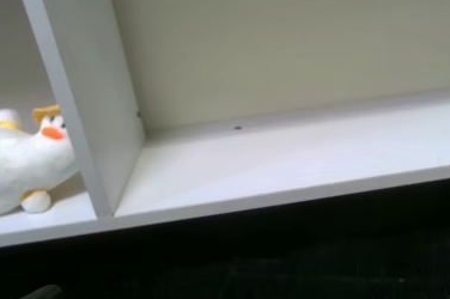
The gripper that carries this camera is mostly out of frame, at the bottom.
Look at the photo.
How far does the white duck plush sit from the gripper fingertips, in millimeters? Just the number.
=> 278
